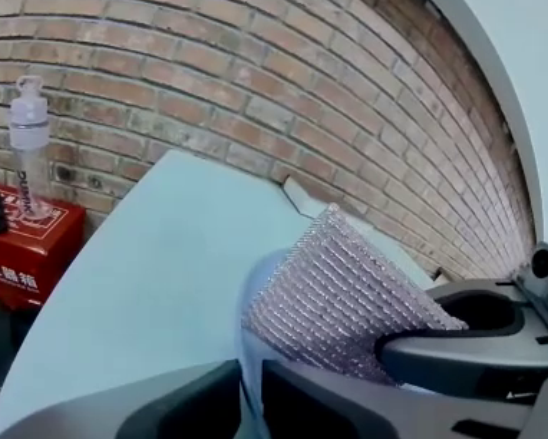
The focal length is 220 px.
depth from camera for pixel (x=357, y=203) I'd estimate 27 inches.
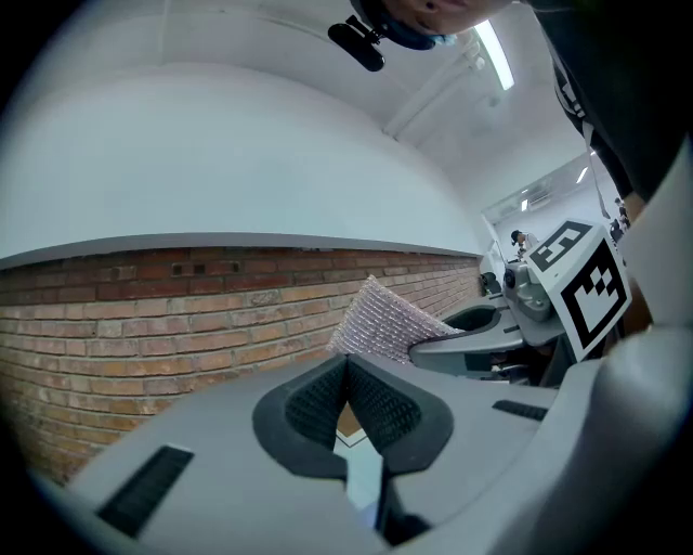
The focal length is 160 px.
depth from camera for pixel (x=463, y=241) I'd estimate 63 inches.
